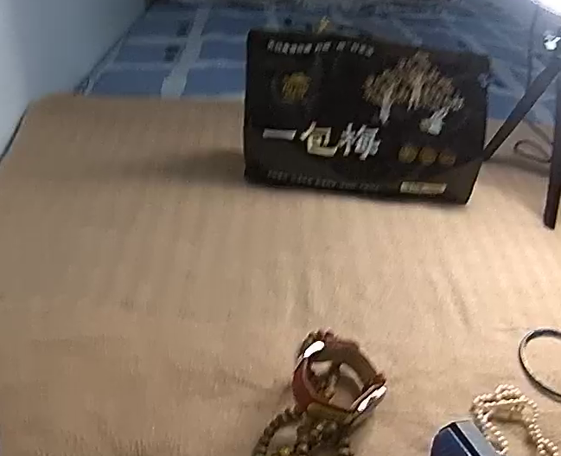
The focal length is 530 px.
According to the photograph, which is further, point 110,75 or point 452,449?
point 110,75

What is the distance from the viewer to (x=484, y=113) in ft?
1.586

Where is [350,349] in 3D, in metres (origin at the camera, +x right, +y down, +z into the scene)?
(0.046, 0.077, 0.336)

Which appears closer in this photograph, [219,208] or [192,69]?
[219,208]

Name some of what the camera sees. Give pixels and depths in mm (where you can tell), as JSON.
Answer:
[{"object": "black printed bag", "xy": [366, 118], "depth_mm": 494}, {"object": "brown leather watch", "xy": [340, 378], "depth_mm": 343}, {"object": "pearl strand", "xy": [522, 412]}, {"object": "tan blanket", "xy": [119, 287], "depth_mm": 392}, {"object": "dark bangle", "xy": [557, 364]}]

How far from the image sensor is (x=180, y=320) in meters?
0.371

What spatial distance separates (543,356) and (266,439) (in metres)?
0.224

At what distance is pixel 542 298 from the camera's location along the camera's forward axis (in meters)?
0.419

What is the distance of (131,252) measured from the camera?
0.425 m

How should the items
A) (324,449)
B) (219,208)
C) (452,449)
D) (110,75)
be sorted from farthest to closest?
(110,75) > (219,208) > (324,449) > (452,449)

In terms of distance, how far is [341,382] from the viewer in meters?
0.340

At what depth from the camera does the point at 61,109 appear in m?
0.612

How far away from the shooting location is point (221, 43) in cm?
92.5

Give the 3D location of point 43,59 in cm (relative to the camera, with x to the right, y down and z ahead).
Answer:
(-30.9, -23.2, 63.8)

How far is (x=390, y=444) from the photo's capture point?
303 mm

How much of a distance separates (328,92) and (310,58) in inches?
1.41

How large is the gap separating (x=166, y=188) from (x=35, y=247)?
14.0cm

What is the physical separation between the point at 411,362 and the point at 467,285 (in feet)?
0.342
